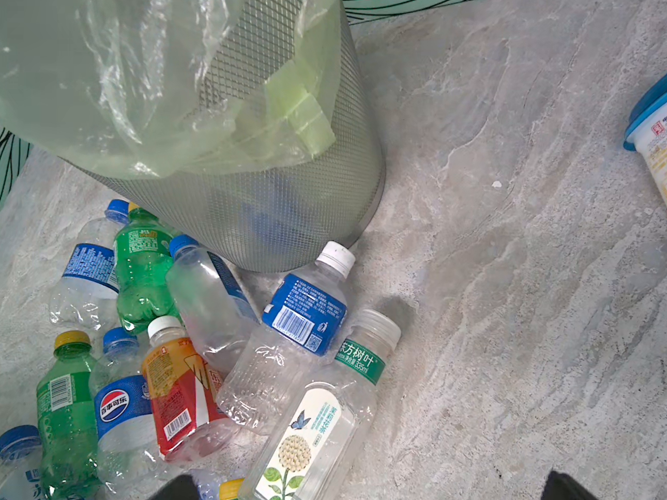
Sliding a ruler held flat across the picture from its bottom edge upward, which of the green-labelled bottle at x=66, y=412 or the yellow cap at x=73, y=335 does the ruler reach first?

the green-labelled bottle

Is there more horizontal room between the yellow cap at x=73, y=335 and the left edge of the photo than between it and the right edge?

no

